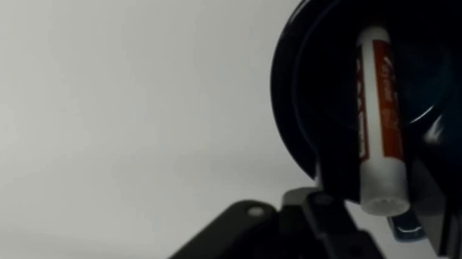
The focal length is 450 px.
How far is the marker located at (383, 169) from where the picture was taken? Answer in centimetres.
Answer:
about 17.3 centimetres
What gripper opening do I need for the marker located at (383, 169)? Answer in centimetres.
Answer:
about 1.7 centimetres
